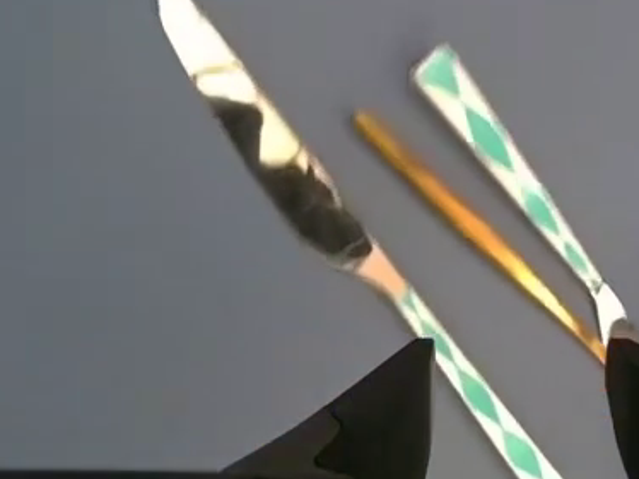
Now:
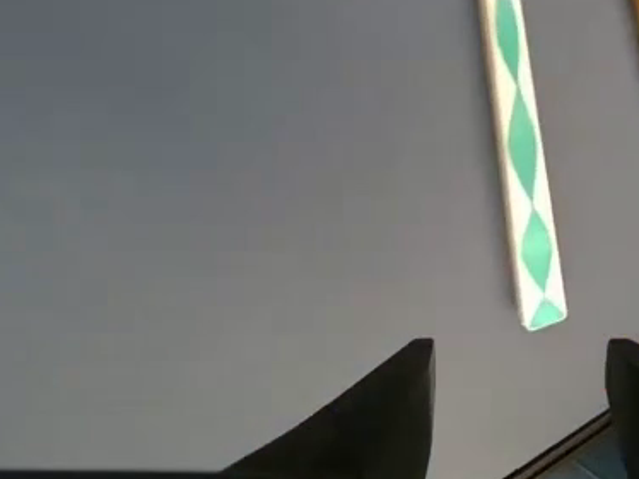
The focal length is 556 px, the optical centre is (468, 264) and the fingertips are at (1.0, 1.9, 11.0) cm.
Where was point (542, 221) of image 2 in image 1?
[513, 434]
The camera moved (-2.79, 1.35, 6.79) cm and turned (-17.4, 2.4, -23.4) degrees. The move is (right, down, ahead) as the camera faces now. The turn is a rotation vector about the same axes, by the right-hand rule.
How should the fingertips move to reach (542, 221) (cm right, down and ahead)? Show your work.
Match in image 1: (513, 434)
Lens distortion: small
With the camera's turn undone = (513, 434) rotated by (17.4, -2.4, 23.4) degrees = (454, 264)
Parallax in x = 454 − 542 = -88 px
Pixels from centre = 454 − 468 = -14 px
Depth = (focal length × move right − pixels from centre × move ahead) ÷ parallax = (556 × (-2.79) − (-14) × 6.79) ÷ (-88) = (-1551.24 − (-95.06)) ÷ (-88) = -1456.18 ÷ (-88) = 16.5 cm
Right of the camera = (x − centre x) × depth ÷ focal length = (542 − 468) × 16.5 ÷ 556 = 2.2 cm
Down from the camera = (y − centre y) × depth ÷ focal length = (221 − 264) × 16.5 ÷ 556 = -1.3 cm
Offset = (right, down, depth) − fingertips = (2.2, -1.3, 16.5) − (1.0, 1.9, 11.0) = (1.2, -3.2, 5.5) cm
If I closed now, would that point be between the fingertips? no
